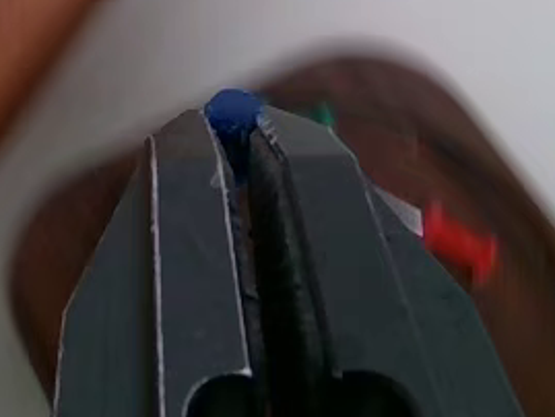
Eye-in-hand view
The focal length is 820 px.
<question>How much farther from the camera is the tray at (x=533, y=310) than the blue pin at (x=227, y=108)? (Unit: m) Number only.</question>
<answer>0.051</answer>
<question>At what distance from the camera does the spot at (x=454, y=254) appear? (Unit: m) Number only.</question>
<answer>0.145</answer>
<question>Distance of the spot at (x=147, y=3) from the lens? (Unit: m) Number only.</question>
<answer>0.161</answer>
<question>Check if the spot at (x=308, y=250) is closer to camera than the spot at (x=438, y=65).</question>
<answer>yep</answer>
